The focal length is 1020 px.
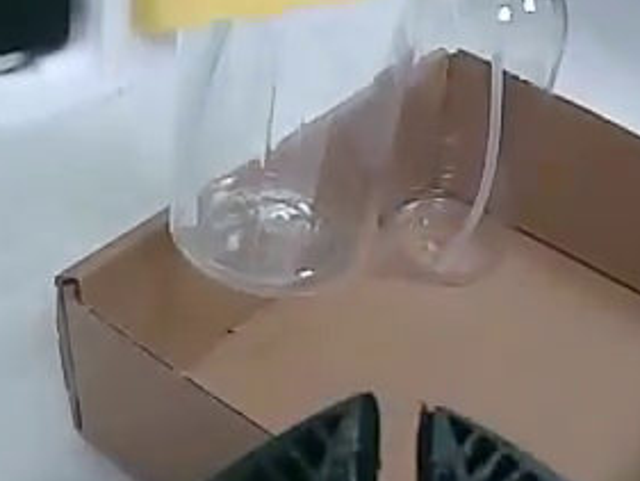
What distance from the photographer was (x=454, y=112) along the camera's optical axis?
304mm

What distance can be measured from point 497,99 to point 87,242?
0.13 metres

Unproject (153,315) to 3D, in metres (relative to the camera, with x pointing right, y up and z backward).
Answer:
(-0.041, -0.019, -0.265)

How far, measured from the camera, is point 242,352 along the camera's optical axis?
0.943 feet

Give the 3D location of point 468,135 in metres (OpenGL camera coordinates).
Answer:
(0.044, 0.031, -0.304)

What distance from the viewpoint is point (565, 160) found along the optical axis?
0.31m

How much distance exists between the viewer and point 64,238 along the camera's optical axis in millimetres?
322

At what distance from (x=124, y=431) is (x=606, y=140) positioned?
16.1 cm

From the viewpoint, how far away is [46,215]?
32.9 centimetres

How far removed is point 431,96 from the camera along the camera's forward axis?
0.30 meters

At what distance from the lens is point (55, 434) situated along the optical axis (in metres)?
0.26

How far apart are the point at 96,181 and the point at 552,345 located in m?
0.16

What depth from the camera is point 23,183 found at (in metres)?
0.34

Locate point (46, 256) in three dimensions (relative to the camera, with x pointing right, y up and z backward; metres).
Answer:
(-0.079, -0.005, -0.314)

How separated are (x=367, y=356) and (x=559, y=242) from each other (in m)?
0.08

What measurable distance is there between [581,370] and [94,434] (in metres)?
0.14

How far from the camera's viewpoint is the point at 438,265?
317 mm

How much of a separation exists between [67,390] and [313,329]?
0.232ft
